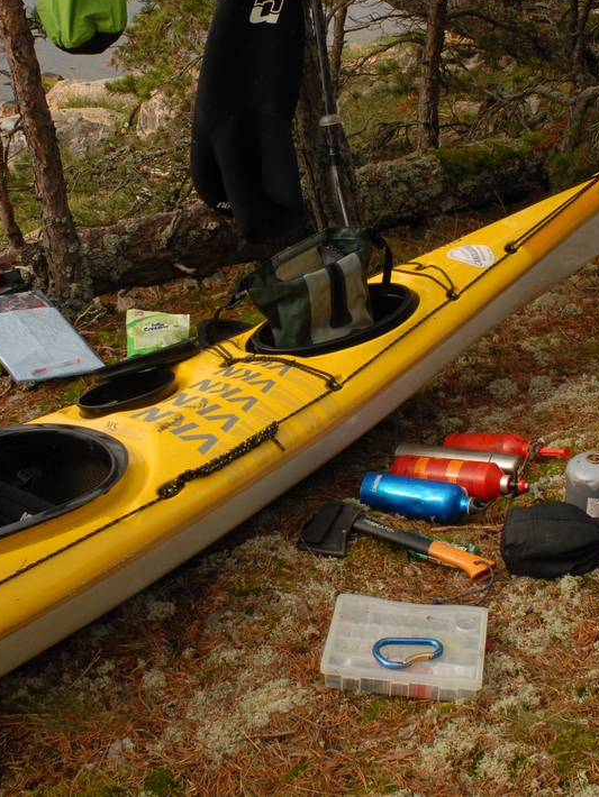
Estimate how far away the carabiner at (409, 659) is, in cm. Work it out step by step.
Edge pixels: (371, 651), (443, 651)
Real size ≈ 18.8 cm
Size in pixels = 443 − 371 = 72 px
Focal length ≈ 850 px
Distance = focal length × real size ÷ size in pixels = 850 × 18.8 ÷ 72 = 221.9 cm
